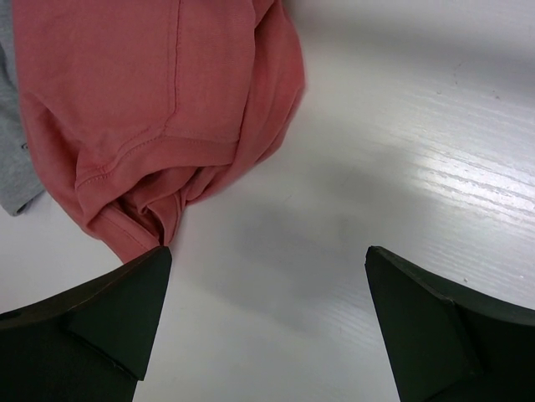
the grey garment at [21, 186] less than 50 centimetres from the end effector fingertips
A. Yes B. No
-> A.
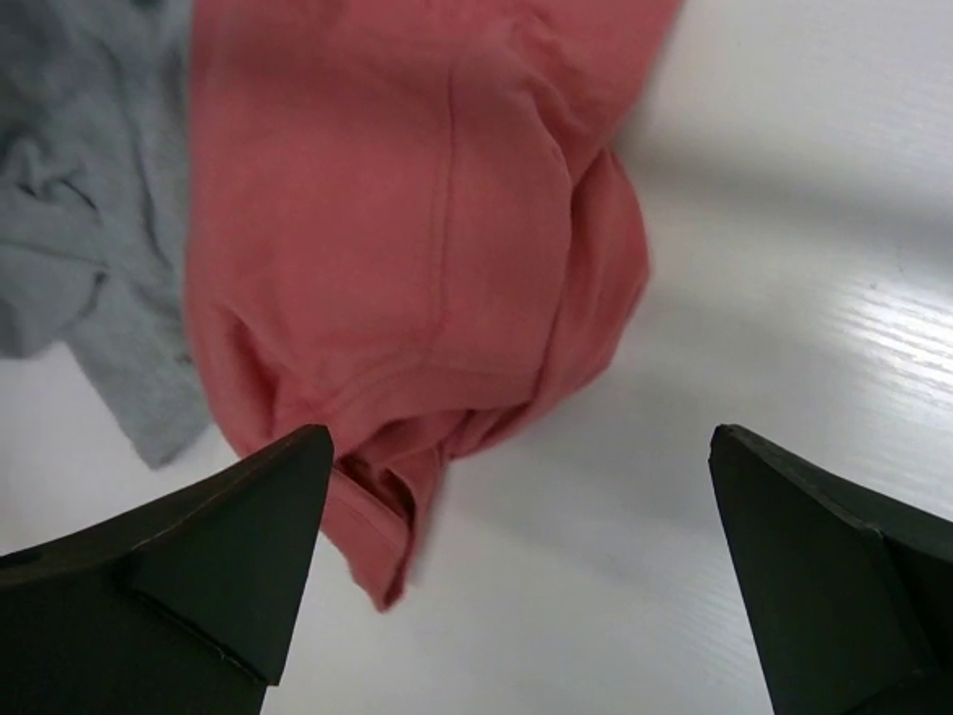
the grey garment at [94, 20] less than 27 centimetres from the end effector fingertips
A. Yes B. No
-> B.
